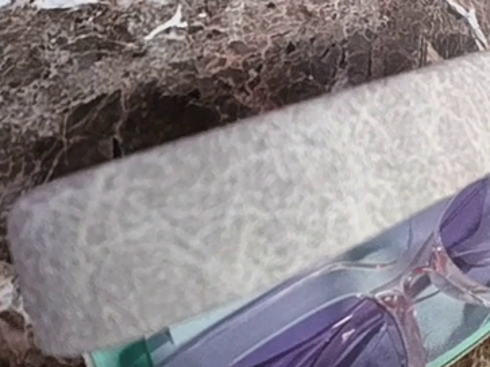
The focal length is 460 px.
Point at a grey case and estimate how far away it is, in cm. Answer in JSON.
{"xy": [147, 240], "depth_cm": 4.3}
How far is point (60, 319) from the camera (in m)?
0.041
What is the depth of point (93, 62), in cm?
13.6
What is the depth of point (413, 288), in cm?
11.6
